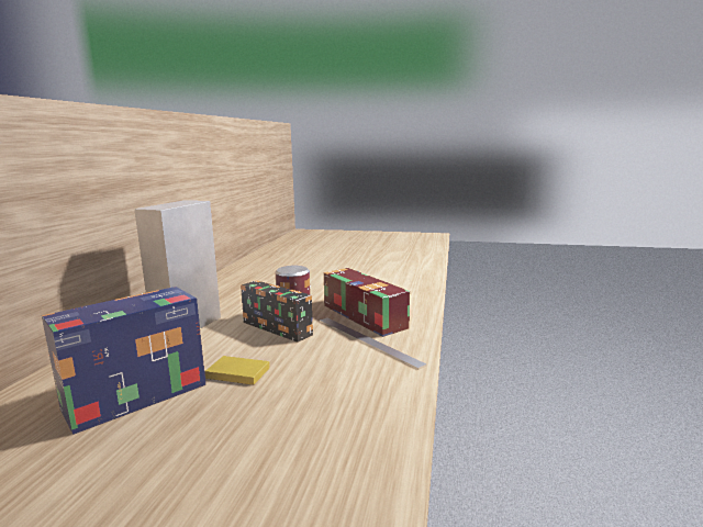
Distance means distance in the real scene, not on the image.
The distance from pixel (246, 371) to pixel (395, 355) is 0.262 m.
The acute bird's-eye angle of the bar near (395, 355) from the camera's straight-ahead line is 39 degrees.
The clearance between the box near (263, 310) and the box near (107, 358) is 0.191 m.
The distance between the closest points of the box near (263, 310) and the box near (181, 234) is 0.066 m.
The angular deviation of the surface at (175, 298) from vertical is 88 degrees.
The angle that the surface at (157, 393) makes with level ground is 90 degrees.
